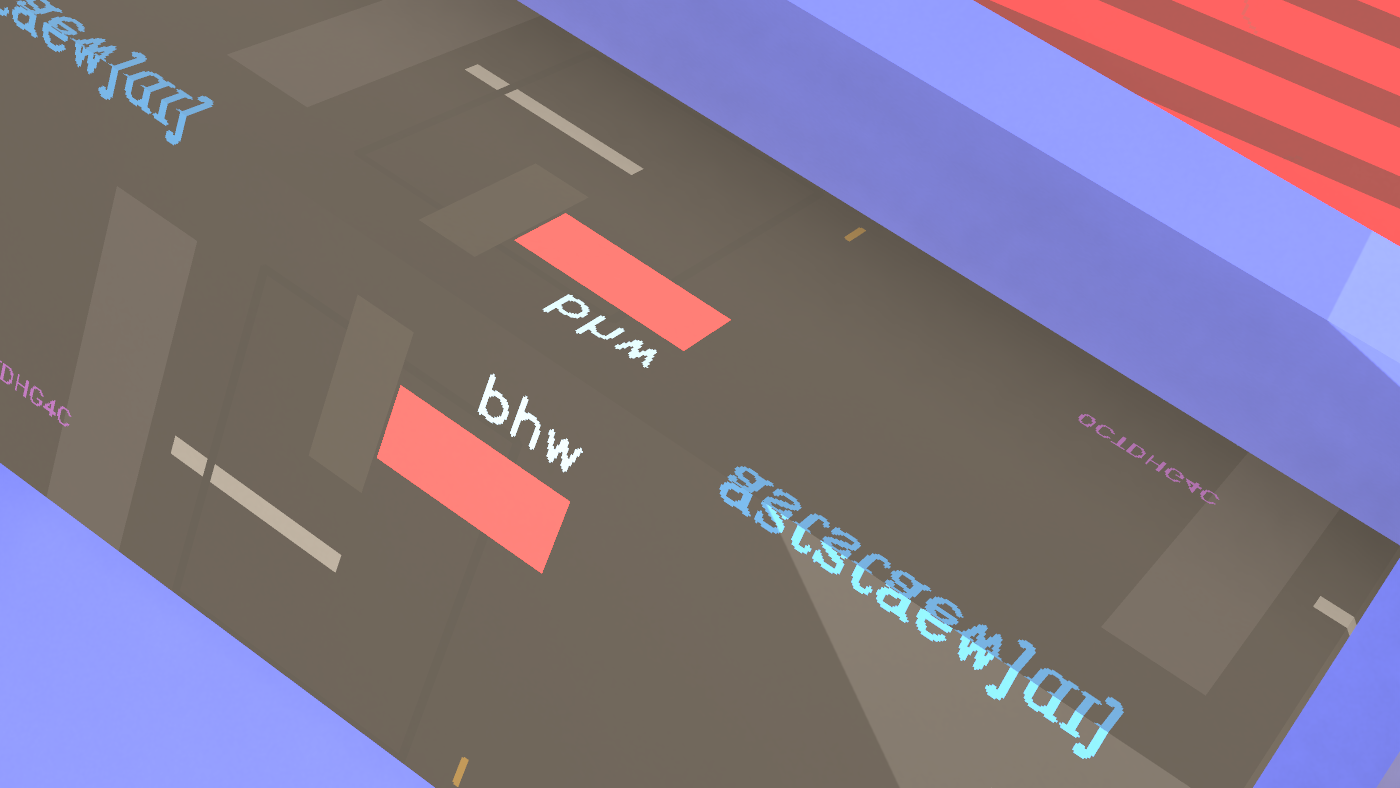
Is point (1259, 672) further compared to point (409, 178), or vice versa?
point (409, 178)

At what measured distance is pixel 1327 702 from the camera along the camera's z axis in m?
0.35

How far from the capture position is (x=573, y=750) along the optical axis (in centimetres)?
29.6

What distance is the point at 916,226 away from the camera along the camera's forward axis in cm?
36.7

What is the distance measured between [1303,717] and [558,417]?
0.456 ft

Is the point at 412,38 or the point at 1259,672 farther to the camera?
the point at 412,38

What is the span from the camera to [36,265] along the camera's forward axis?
315 mm

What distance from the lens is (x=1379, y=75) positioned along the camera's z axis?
383 millimetres

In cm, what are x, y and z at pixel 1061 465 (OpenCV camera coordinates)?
(4.6, 0.9, 29.4)

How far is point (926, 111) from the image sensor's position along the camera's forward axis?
0.32m

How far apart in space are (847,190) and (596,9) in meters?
0.05

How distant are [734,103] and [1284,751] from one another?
13.3 centimetres

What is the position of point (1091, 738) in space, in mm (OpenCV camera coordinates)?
(43, 38, 255)

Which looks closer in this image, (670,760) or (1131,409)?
(670,760)

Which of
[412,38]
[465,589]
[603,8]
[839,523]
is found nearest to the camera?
[839,523]

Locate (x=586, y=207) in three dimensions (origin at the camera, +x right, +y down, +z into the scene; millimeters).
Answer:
(-15, -25, 306)

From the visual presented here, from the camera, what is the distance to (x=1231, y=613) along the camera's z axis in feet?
0.92

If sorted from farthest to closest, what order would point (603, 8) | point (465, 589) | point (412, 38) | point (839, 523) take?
1. point (603, 8)
2. point (412, 38)
3. point (465, 589)
4. point (839, 523)

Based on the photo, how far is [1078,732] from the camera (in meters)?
0.26

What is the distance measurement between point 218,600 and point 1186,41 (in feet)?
0.61

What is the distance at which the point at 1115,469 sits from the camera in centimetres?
29.8

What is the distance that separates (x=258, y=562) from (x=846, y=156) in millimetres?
112

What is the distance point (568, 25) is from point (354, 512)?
0.402 feet
